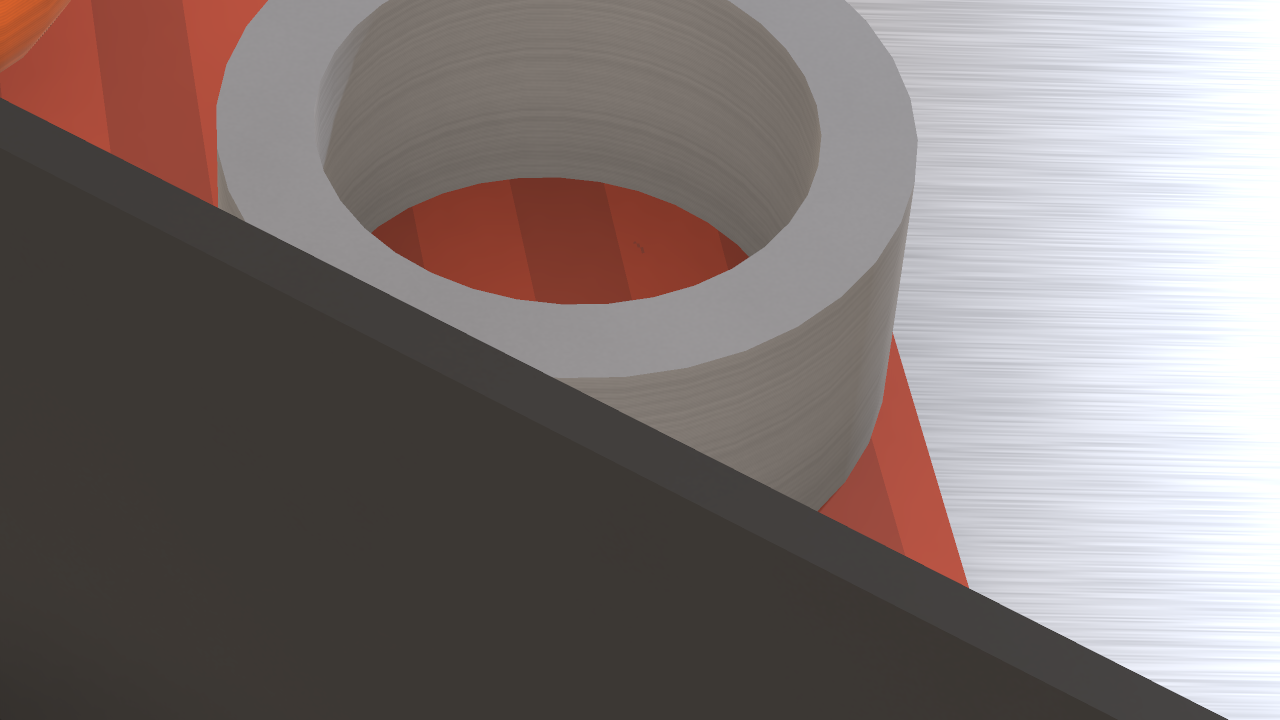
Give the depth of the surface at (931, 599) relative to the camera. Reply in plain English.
The camera's distance to the surface at (931, 599) comes out to 18.7 inches.

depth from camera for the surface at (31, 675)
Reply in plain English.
In camera coordinates, the surface at (31, 675) has a depth of 23.2 inches.

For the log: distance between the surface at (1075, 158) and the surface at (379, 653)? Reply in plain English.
As the crow flies, the surface at (1075, 158) to the surface at (379, 653) is 8.3 inches.

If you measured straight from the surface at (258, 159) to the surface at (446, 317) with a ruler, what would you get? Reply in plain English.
From the surface at (258, 159) to the surface at (446, 317) it is 1.7 inches.

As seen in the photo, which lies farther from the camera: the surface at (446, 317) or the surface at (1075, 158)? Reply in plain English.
Of the surface at (446, 317) and the surface at (1075, 158), the one with the larger depth is the surface at (1075, 158).

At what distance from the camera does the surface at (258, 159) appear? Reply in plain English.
From where the picture was taken, the surface at (258, 159) is about 24.4 inches away.

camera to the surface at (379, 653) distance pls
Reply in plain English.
The camera sees the surface at (379, 653) at a depth of 21.2 inches.

